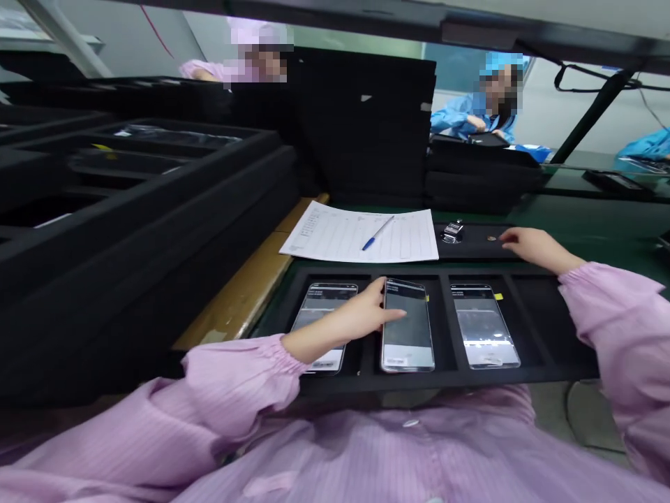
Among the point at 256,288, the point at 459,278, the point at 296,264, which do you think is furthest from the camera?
the point at 296,264

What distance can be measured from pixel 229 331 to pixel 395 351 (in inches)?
8.89

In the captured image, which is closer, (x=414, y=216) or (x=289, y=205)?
(x=414, y=216)

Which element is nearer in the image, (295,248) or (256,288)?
(256,288)

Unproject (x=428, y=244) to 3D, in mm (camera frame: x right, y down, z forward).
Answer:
(183, -20, 420)

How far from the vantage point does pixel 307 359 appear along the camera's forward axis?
0.236 metres

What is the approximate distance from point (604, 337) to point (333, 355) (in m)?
0.324

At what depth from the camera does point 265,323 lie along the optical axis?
1.246ft

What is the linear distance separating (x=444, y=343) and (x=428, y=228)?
30.8cm

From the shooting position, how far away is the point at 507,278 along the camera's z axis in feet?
1.052

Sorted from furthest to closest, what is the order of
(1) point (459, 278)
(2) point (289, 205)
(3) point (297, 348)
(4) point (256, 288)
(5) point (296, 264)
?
(2) point (289, 205), (5) point (296, 264), (4) point (256, 288), (1) point (459, 278), (3) point (297, 348)

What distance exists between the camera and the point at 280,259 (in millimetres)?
451

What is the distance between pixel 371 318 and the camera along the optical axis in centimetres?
25.2

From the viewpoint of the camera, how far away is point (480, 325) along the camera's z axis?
28.2 cm

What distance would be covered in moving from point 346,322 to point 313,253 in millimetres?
241

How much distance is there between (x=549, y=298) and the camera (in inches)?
10.54

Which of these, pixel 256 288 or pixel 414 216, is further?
pixel 414 216

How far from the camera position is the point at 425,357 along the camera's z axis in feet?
0.870

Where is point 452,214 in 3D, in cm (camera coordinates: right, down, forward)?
(31.5, -13.6, 55.0)

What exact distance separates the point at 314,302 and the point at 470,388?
0.397 meters

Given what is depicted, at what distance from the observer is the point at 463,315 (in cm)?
30.0

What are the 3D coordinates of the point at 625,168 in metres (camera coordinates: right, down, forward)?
(1.833, -0.733, 0.906)

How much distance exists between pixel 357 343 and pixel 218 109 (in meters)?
0.949
